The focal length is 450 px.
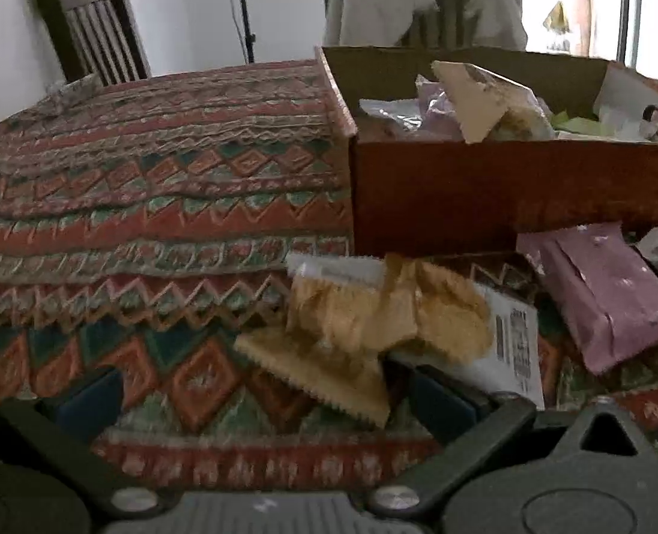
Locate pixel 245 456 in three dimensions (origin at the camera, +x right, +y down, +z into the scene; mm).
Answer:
(-30, 72, 156)

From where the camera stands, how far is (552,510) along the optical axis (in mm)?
54

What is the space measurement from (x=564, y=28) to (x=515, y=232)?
162.58 inches

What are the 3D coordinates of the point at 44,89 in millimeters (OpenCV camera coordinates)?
(-510, -329, 653)

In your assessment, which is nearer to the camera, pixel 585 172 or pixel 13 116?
pixel 585 172

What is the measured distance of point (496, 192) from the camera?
21.7 cm

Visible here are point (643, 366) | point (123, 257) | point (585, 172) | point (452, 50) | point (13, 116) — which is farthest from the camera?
point (13, 116)

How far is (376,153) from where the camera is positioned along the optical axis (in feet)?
0.660

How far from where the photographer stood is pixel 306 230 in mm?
270

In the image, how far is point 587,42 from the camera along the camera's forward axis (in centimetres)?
316.9

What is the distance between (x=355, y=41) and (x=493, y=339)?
1.114 meters

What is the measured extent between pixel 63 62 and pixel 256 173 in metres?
0.630

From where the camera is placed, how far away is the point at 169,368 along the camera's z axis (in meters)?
0.189

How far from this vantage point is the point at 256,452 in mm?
158

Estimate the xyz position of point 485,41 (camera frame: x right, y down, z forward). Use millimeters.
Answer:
(449, -610, 1077)

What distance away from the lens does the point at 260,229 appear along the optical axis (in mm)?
273

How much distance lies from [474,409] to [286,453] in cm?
8.4

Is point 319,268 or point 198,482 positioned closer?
point 198,482

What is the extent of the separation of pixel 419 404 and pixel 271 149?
0.283 metres

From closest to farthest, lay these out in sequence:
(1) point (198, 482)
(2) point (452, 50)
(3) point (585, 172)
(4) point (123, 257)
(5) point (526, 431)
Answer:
(5) point (526, 431), (1) point (198, 482), (3) point (585, 172), (4) point (123, 257), (2) point (452, 50)

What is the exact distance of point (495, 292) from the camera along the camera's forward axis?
8.00 inches

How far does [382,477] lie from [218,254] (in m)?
0.159
